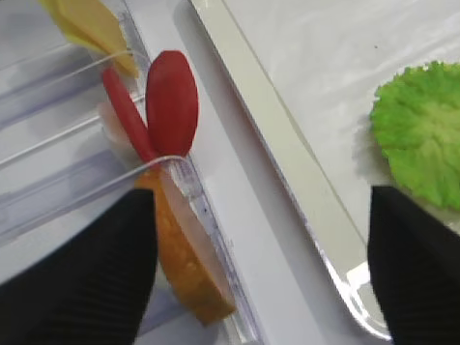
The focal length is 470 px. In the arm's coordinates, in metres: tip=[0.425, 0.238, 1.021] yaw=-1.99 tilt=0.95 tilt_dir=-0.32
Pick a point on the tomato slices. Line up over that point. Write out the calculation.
Tomato slices: at (163, 110)
Going straight down, the gripper lands at: (305, 335)
Offset right in the picture ≈ -0.093 m
Offset up in the picture ≈ 0.148 m
Picture right, in the arm's axes = (cos(yaw), sin(yaw)) = (cos(-1.99), sin(-1.99)) = (-0.407, -0.913)
Picture up, in the arm's axes = (-sin(yaw), cos(yaw)) = (0.913, -0.407)
Move = offset right × picture right + offset up × picture up = -0.093 × (-0.407, -0.913) + 0.148 × (0.913, -0.407) = (0.173, 0.025) m
Goal = tip + move = (0.425, 0.238) + (0.173, 0.025) = (0.598, 0.263) m
Distance to move = √(0.173² + 0.025²) = 0.175 m
Lined up before the move (within 0.02 m)? 0.175 ≥ 0.02, so no
